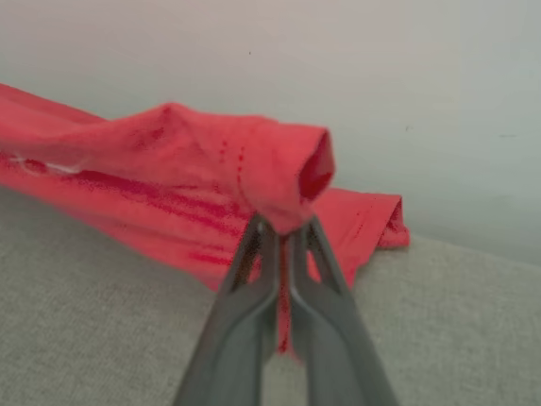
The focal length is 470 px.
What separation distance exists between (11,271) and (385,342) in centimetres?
19.0

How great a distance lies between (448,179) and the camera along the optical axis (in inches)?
15.46

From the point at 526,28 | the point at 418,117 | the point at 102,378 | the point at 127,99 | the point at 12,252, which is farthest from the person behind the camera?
the point at 127,99

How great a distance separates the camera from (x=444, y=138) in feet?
1.192

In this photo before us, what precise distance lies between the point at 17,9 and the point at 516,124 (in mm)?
413

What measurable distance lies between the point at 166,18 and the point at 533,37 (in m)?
0.259

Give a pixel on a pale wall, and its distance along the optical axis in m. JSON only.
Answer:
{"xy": [524, 2], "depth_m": 0.277}

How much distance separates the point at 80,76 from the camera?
1.373 feet

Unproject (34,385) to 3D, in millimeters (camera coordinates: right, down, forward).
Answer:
(-100, 78, 196)

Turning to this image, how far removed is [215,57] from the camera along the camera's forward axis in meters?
0.366

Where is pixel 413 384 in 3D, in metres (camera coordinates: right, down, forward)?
(0.063, 0.081, 0.204)

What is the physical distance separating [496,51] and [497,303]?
0.171 m

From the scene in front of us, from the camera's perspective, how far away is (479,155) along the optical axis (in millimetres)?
366

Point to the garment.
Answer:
(203, 154)

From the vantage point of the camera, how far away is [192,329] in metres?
0.218

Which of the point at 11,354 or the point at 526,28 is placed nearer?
the point at 11,354

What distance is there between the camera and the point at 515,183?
14.83 inches

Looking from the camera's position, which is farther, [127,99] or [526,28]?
[127,99]

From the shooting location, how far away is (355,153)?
398mm
